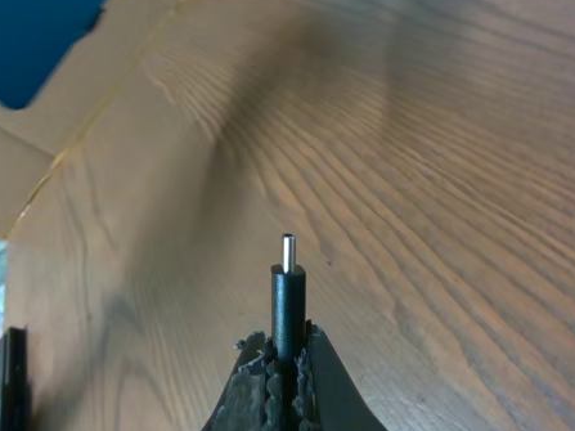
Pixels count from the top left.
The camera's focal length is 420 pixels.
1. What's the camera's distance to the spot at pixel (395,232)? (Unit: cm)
The distance from the camera to the spot at pixel (395,232) is 27.9 centimetres.
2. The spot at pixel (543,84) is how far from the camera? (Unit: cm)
The camera is separated from the spot at pixel (543,84) by 26.0 centimetres.
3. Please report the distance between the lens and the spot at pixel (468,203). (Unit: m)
In this image, the depth of the spot at pixel (468,203) is roughly 0.255 metres.
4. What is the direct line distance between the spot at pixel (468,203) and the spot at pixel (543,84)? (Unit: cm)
Measured in 3D, the distance from the spot at pixel (468,203) to the spot at pixel (543,84) is 8.8 centimetres.
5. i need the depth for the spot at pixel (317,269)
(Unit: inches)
From the viewpoint of this photo, the spot at pixel (317,269) is 12.0 inches away.
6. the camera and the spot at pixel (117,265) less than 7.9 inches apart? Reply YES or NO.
NO.
